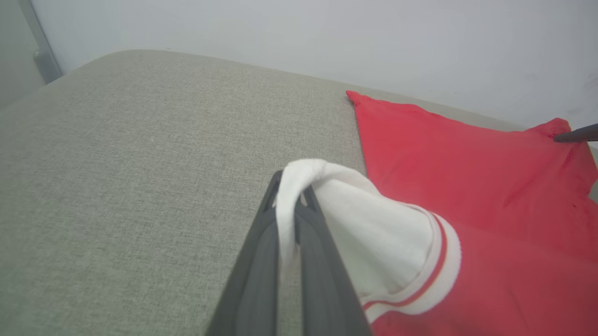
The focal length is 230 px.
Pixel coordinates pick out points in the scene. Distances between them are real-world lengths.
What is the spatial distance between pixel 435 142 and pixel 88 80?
0.477 meters

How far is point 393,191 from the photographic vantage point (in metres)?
0.228

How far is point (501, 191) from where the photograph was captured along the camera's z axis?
0.859 ft

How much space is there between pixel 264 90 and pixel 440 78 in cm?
48.3

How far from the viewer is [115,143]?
8.56 inches

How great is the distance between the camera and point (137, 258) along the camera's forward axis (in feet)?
0.492

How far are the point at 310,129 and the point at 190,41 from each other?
1.556ft

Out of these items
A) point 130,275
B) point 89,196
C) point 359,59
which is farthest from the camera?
point 359,59

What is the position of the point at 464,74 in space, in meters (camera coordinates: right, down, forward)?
(0.416, -0.210, 0.563)

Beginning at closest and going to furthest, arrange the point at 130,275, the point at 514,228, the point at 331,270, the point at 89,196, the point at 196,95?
the point at 331,270
the point at 130,275
the point at 89,196
the point at 514,228
the point at 196,95

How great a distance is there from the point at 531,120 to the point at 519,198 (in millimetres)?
569

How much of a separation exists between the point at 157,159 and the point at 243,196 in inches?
3.51

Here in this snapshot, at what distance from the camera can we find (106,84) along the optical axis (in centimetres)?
29.5

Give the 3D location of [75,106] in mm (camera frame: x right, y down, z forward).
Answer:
(-251, -59, 252)

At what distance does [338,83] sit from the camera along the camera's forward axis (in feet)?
1.357

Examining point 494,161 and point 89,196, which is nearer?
point 89,196

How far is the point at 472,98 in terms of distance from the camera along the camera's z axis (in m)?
0.602

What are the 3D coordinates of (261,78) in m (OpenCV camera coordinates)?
(-0.057, -0.128, 0.369)

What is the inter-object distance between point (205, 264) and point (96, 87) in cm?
28.7

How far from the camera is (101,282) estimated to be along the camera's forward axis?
0.451 feet

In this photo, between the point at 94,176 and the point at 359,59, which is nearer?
the point at 94,176

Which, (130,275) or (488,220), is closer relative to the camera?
(130,275)

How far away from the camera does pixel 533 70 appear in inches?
21.25
